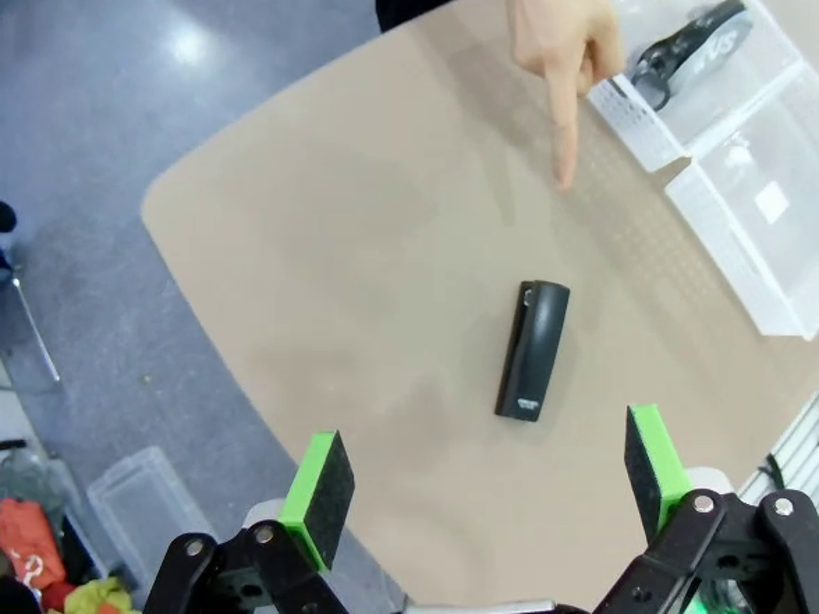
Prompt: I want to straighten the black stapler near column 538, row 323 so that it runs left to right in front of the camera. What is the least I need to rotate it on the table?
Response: about 75 deg

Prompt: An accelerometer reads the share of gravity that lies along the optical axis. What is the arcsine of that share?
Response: about 82 deg

